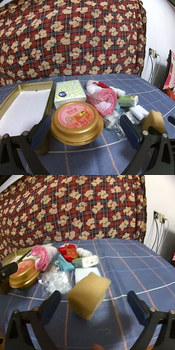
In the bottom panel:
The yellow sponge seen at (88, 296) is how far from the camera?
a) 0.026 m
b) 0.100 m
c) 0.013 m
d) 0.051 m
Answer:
b
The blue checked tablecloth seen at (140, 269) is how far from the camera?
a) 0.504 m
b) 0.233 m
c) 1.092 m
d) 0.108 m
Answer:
b
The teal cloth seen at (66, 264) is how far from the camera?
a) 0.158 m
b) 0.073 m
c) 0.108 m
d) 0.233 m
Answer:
d
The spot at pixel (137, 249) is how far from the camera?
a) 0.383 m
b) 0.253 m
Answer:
a
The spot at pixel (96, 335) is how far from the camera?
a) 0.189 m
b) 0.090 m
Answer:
b
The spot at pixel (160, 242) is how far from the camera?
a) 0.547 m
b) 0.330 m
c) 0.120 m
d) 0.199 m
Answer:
a
